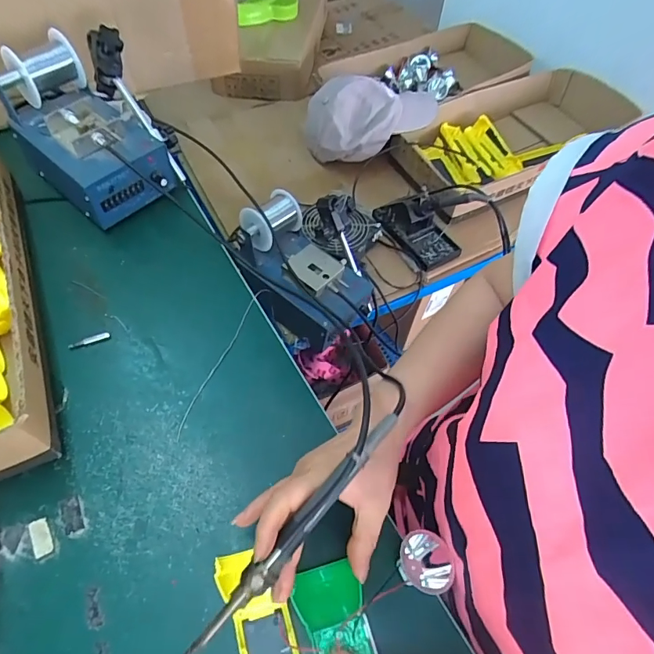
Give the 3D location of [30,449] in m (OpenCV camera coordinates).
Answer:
(-0.241, 0.099, 0.342)

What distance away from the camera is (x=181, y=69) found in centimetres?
73.5

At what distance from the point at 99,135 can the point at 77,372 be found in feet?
0.923

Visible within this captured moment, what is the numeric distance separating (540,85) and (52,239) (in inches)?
43.28

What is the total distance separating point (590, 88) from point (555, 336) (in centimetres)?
106.0

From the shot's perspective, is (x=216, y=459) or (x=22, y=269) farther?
(x=22, y=269)

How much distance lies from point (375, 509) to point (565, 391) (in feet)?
0.498

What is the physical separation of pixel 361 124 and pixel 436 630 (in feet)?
2.632

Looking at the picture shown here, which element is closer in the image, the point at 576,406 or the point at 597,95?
the point at 576,406

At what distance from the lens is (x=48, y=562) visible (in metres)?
0.338

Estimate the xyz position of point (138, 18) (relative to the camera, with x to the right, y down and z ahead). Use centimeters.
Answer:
(-27.5, -44.5, 65.1)

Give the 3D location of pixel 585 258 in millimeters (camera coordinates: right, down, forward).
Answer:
(155, -40, 283)

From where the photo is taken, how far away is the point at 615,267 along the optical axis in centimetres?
26.1

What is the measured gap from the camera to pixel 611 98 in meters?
1.114

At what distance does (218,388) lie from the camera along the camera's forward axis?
1.438 ft

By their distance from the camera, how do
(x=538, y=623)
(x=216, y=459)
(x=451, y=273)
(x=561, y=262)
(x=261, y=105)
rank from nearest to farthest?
(x=538, y=623) → (x=561, y=262) → (x=216, y=459) → (x=451, y=273) → (x=261, y=105)

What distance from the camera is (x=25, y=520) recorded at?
35.2cm

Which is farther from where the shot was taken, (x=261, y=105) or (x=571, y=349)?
(x=261, y=105)

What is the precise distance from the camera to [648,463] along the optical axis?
214 mm

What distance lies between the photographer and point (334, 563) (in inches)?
13.72

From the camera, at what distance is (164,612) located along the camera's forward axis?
0.325 metres

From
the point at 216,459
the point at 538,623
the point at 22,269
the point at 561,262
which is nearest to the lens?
the point at 538,623

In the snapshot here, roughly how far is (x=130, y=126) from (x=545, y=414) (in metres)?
0.549
